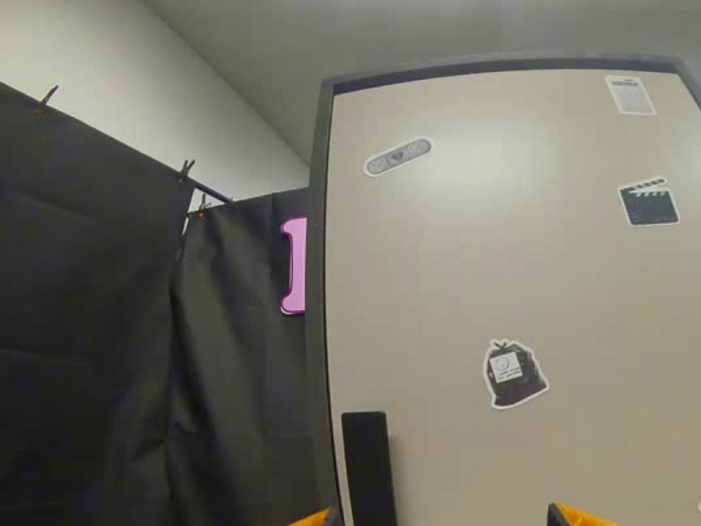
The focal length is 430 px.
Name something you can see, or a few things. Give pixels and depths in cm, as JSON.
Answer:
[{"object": "dark vertical handle", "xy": [373, 496], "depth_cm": 23.2}, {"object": "cabinet door", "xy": [557, 367], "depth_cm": 23.6}]

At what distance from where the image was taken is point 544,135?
30.2 cm

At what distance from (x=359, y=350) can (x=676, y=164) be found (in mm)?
294

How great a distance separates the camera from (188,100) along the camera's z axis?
6.363 ft

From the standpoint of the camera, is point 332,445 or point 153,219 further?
point 153,219

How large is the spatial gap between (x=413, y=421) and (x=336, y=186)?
210mm

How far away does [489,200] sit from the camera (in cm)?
29.4

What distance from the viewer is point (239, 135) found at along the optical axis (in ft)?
7.79

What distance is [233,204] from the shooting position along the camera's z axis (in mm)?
1476

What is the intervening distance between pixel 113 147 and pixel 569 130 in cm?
130.9

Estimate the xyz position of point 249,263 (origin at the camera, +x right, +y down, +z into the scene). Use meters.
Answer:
(-0.311, -0.005, 1.294)

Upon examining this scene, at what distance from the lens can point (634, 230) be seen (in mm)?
251

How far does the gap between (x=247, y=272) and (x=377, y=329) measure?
1044 mm

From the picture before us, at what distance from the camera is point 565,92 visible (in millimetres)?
314

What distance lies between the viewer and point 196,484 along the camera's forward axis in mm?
894

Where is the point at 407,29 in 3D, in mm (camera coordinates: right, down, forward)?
(200, -1414, 1923)

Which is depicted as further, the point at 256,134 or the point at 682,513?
the point at 256,134

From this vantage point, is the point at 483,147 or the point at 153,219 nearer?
the point at 483,147
